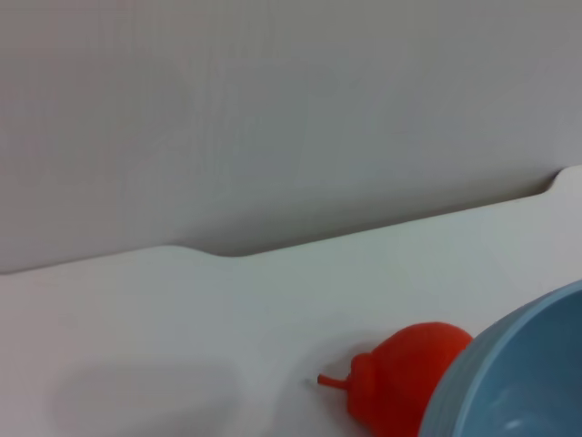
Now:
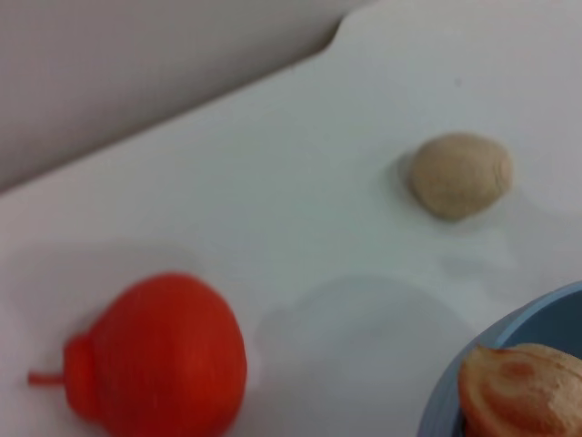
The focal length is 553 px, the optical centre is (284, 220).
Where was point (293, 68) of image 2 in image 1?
[518, 200]
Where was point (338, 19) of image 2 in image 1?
[557, 171]
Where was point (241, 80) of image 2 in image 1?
[469, 202]
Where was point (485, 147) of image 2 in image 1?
out of view
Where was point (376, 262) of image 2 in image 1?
out of view
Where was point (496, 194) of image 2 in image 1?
out of view
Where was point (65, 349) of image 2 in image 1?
[352, 363]
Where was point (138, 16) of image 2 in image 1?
[434, 136]
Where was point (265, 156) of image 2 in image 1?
[495, 261]
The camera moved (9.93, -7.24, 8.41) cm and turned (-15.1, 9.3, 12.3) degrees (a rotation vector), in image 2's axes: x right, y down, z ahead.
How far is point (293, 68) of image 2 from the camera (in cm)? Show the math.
In image 1: (518, 200)
Lens distortion: small
Without the rotation = (518, 200) rotated by (15.1, -9.3, -12.3) degrees = (403, 14)
Disparity in x = 403 - 293 = 110 px
Pixels from centre = 403 - 284 = 119 px
Depth = (focal length * move right - pixels from centre * move ahead) / disparity = (553 * 9.93 - 119 * 8.41) / 110 = (5491.29 - 1000.79) / 110 = 4490.5 / 110 = 40.8 cm
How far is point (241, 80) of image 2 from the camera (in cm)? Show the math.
In image 1: (469, 202)
Lens distortion: small
Without the rotation = (469, 202) rotated by (15.1, -9.3, -12.3) degrees = (357, 25)
Disparity in x = 357 - 241 = 116 px
Pixels from centre = 357 - 284 = 73 px
Depth = (focal length * move right - pixels from centre * move ahead) / disparity = (553 * 9.93 - 73 * 8.41) / 116 = (5491.29 - 613.93) / 116 = 4877.36 / 116 = 42.0 cm
